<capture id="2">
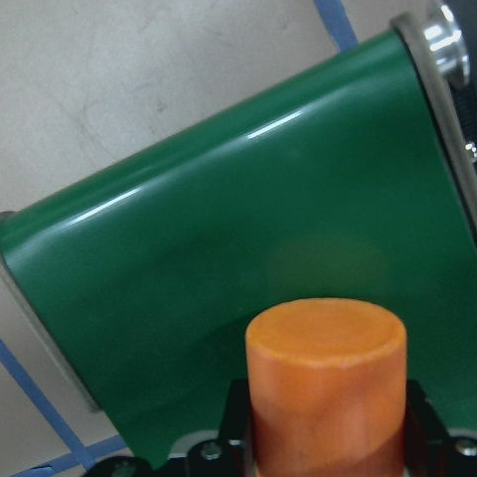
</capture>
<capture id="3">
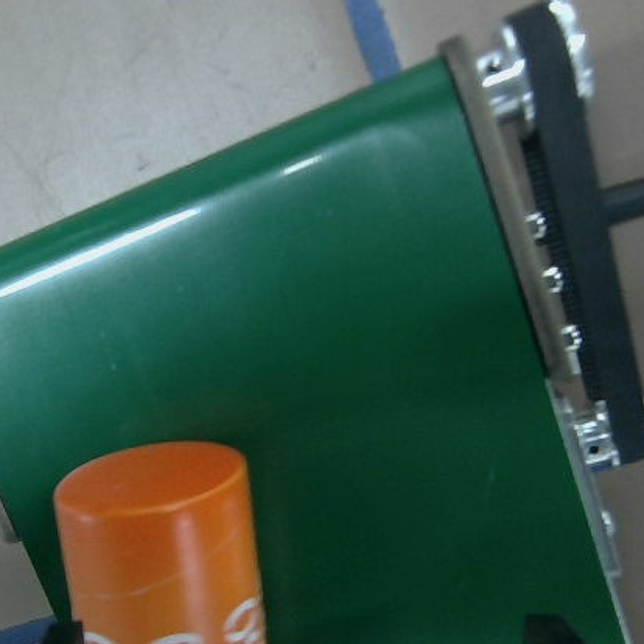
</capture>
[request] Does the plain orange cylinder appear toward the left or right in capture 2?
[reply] Right.
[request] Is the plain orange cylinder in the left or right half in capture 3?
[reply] Left.
